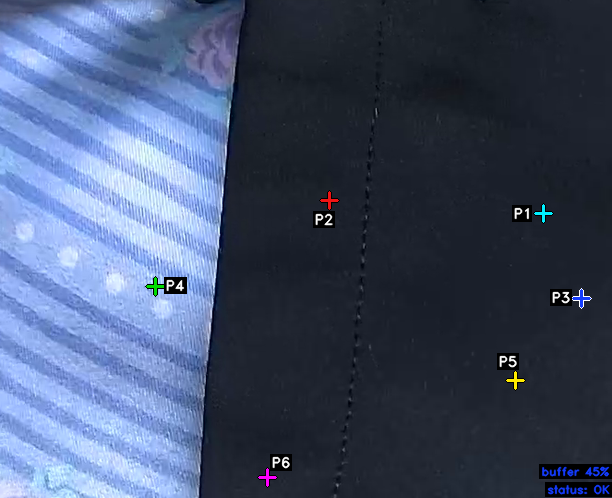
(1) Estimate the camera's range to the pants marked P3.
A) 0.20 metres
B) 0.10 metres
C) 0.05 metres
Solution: B
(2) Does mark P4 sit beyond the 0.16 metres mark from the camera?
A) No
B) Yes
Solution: A
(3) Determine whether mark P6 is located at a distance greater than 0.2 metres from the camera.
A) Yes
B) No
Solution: B
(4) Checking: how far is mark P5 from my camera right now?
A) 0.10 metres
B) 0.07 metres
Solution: A
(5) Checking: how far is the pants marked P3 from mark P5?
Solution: 0.02 metres.
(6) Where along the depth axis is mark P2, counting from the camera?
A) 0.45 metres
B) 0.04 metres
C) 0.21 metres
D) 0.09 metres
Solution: D
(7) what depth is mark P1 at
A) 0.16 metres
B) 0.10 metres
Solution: B
